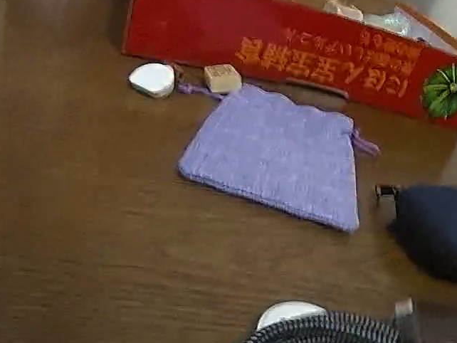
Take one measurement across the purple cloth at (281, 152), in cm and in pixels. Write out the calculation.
Real span ≈ 9.7 cm
Edge pixels: (200, 127), (355, 176)
Apparent span = √((355 − 200)² + (176 − 127)²) = 163 px
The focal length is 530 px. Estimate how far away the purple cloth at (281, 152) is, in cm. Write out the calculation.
Distance from the camera = focal length × real span / apparent span = 530 × 9.7 / 163 = 31.5 cm
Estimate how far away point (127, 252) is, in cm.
21.7
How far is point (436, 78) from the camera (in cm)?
43.1
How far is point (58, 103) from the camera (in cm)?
30.1
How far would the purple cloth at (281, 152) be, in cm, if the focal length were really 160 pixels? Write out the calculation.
Distance from the camera = focal length × real span / apparent span = 160 × 9.7 / 163 = 9.5 cm
